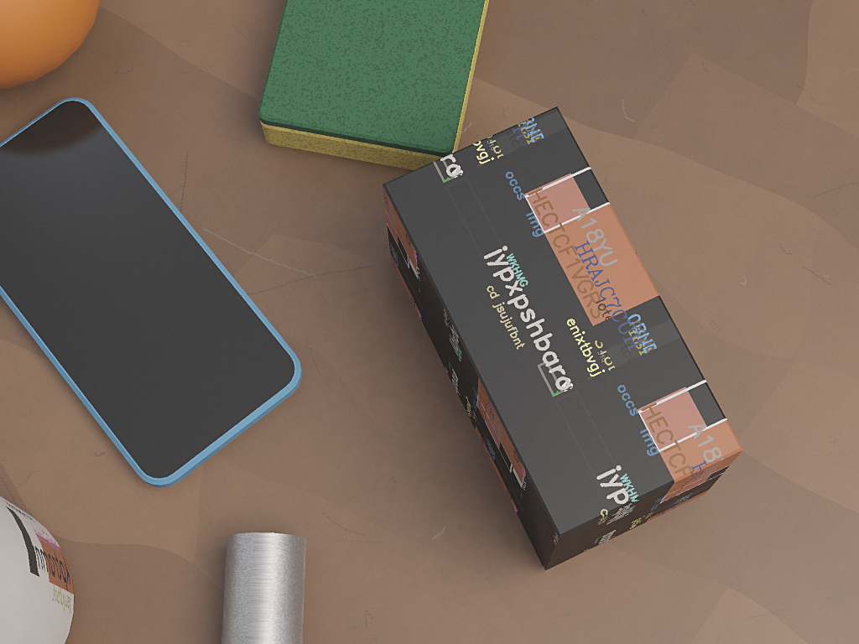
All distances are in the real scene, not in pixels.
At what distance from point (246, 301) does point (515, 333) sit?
12.0 centimetres

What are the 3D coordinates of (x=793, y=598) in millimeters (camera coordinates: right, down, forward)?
(125, 95, 544)

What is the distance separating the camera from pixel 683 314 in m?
0.573

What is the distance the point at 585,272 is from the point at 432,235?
0.164 ft

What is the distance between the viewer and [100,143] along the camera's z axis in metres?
0.586

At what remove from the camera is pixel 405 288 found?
0.577 metres

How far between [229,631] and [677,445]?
0.160m

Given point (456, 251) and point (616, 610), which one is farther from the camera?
point (616, 610)

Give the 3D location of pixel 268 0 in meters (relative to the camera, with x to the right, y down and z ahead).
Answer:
(-0.062, -0.124, 0.611)

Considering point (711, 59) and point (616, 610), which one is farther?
point (711, 59)

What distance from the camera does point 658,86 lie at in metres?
0.598

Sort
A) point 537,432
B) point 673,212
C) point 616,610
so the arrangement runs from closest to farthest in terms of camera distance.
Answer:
point 537,432 < point 616,610 < point 673,212

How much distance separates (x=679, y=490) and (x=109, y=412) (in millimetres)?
200

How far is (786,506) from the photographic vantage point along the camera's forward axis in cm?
55.3

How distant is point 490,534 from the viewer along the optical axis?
55.1 cm

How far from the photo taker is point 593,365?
48.9 centimetres

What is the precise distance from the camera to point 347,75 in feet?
1.883
